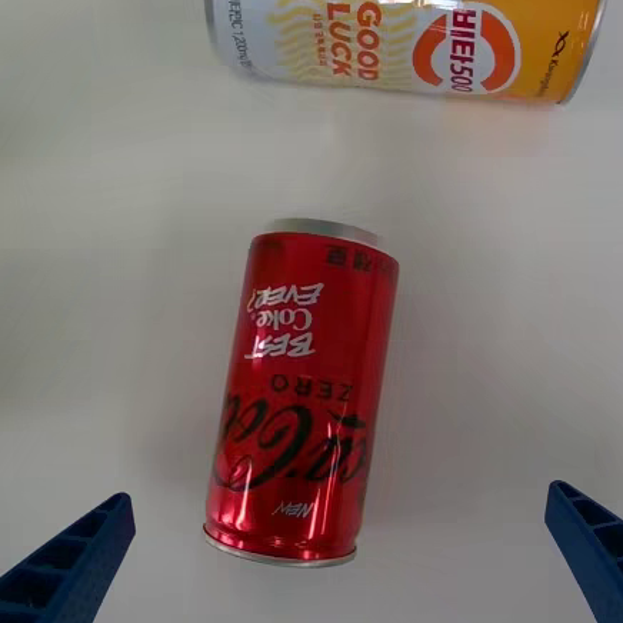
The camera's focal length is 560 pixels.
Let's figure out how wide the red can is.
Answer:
roughly 4.9 centimeters
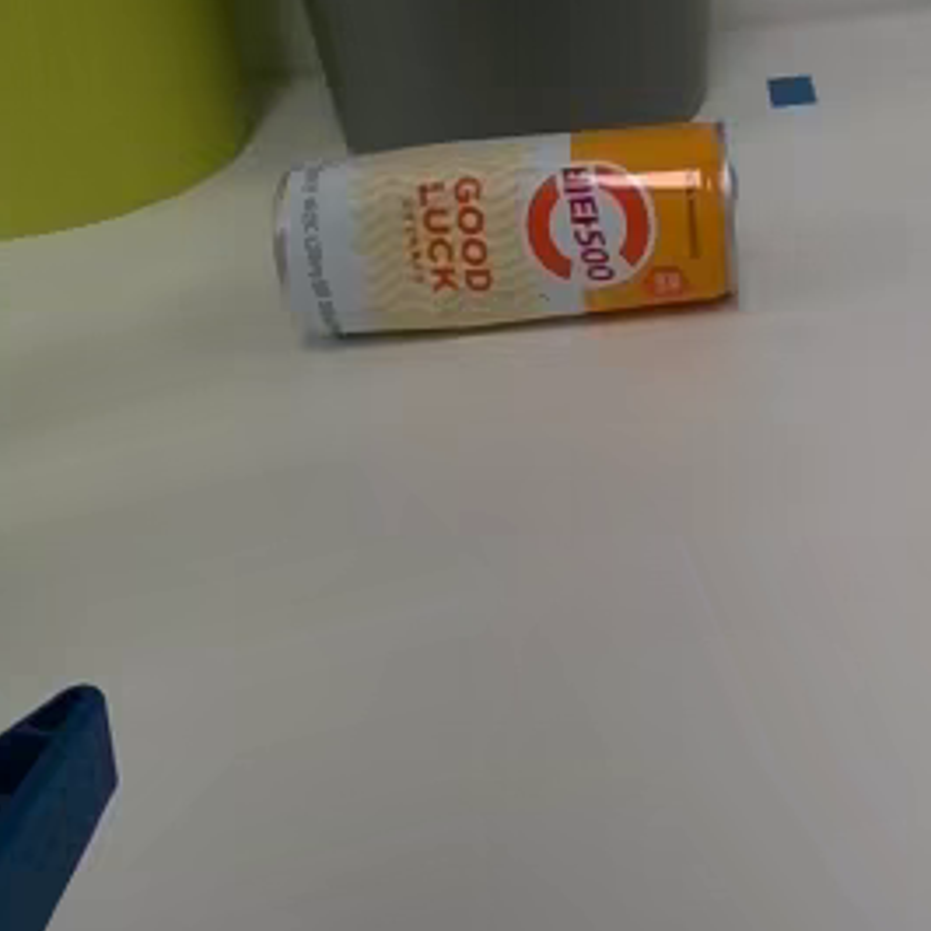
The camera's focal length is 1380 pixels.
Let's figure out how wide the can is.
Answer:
roughly 5.4 centimeters
